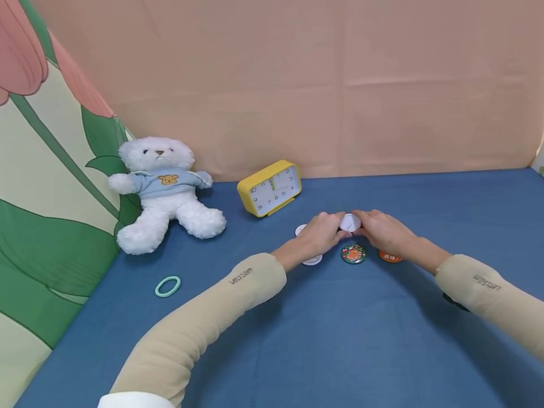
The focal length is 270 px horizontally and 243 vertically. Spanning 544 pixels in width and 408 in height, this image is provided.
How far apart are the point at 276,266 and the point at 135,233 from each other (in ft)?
1.02

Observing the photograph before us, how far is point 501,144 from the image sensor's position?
22.98 inches

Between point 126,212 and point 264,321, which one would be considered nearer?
point 264,321

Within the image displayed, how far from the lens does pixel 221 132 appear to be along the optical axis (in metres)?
0.67

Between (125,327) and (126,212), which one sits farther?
(126,212)

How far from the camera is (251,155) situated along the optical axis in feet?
2.36

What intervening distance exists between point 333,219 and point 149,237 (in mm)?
355

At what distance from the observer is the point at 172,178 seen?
2.150 feet

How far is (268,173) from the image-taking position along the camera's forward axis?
23.71 inches

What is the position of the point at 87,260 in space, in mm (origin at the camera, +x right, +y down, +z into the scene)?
(-374, 129, 615)

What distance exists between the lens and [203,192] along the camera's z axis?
77.4 centimetres

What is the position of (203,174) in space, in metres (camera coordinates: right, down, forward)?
(-0.171, -0.083, 0.712)

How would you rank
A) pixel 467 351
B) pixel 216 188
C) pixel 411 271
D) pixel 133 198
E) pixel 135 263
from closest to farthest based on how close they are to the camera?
pixel 467 351 → pixel 411 271 → pixel 135 263 → pixel 133 198 → pixel 216 188

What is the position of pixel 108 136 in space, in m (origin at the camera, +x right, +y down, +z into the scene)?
(-0.355, -0.166, 0.652)

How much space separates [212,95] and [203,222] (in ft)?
0.97

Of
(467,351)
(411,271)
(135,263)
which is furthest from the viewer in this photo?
(135,263)

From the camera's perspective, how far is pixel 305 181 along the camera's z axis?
727 mm

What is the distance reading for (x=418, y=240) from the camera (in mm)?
411

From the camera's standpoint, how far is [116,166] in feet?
2.18

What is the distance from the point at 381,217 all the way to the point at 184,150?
1.601 feet

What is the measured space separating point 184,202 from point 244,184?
0.15 metres

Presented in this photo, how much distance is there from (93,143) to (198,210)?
251 millimetres

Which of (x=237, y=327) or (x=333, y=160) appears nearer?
(x=237, y=327)
